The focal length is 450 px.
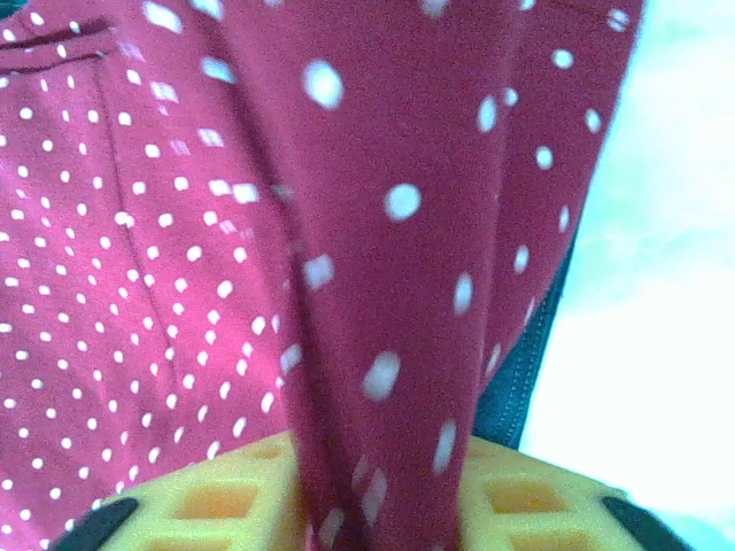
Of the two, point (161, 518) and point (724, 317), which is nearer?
point (161, 518)

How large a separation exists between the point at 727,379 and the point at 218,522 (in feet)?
0.704

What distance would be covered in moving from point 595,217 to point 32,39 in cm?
27.2

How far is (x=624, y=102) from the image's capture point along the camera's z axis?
0.180 m

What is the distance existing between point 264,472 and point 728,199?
203mm

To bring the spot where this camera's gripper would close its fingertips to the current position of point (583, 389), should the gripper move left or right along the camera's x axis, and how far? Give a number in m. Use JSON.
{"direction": "right", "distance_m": 0.095}

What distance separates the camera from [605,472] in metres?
0.203

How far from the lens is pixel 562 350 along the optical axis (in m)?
0.199

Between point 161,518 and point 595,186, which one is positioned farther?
point 595,186

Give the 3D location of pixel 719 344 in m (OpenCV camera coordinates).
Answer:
(0.147, 0.027, 0.187)

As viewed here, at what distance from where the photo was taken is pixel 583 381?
0.652 ft

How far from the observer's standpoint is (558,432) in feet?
0.669

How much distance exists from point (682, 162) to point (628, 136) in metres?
0.024

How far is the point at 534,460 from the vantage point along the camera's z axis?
7.4cm

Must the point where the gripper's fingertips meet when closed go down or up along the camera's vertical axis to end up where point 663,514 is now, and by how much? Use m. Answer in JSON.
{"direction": "down", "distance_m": 0.070}

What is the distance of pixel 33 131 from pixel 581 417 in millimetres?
294

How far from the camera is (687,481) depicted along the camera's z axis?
0.648ft

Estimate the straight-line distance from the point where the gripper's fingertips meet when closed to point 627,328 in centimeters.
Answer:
15.0

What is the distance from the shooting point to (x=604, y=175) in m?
0.185

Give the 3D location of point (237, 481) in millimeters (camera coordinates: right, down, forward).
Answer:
(-20, 32, 70)

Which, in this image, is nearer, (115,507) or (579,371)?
(115,507)

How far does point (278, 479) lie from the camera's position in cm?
6.9

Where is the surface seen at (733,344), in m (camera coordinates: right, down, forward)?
(0.152, 0.027, 0.186)

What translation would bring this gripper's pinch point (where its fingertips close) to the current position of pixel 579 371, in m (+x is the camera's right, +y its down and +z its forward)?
(0.093, 0.005, 0.105)

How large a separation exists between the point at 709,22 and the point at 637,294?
107 millimetres
